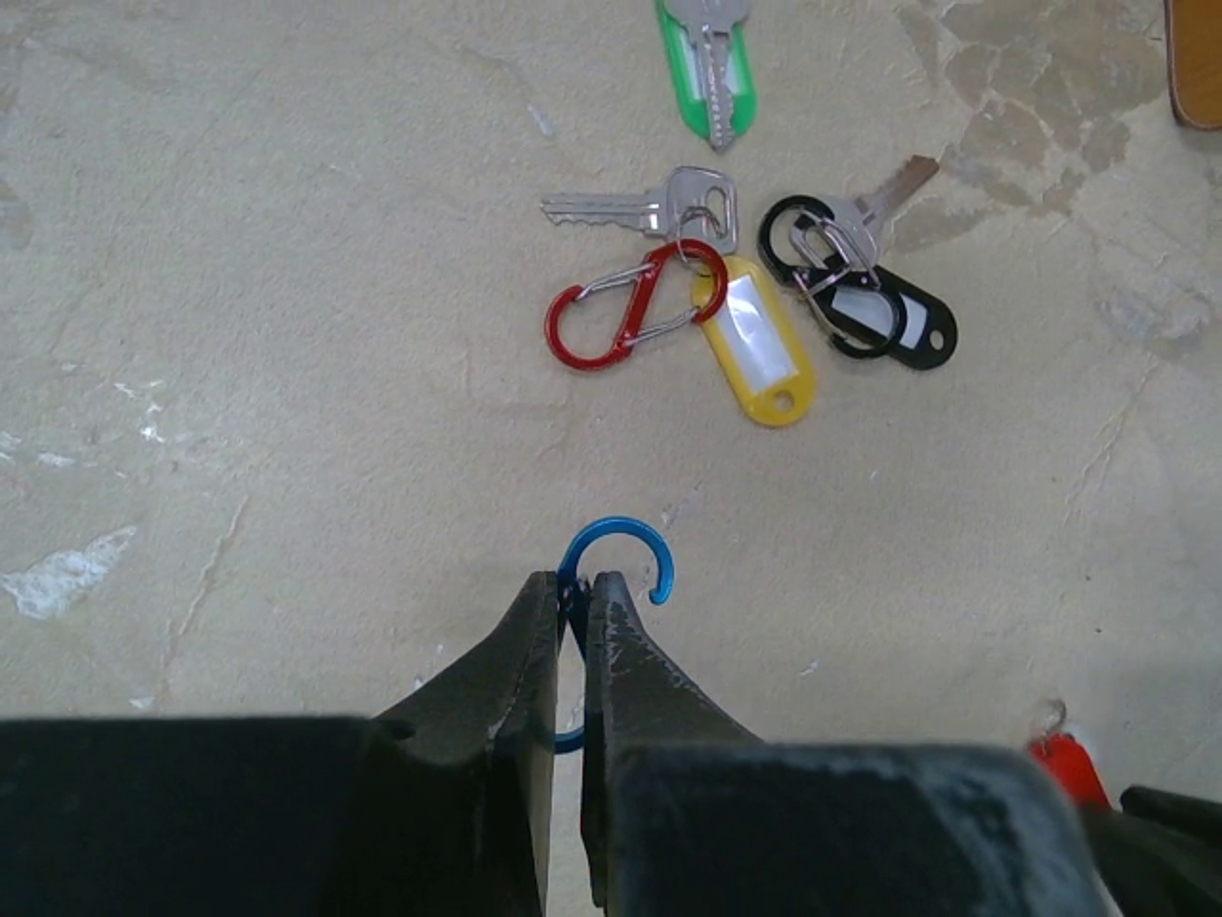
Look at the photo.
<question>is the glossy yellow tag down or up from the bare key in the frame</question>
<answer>down</answer>
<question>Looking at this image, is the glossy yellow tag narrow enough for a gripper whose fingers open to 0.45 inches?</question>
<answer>No</answer>
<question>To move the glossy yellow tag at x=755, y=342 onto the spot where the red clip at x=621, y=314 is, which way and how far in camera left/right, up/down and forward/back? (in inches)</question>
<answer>left: 1.4; up: 0.3; back: 0.2</answer>
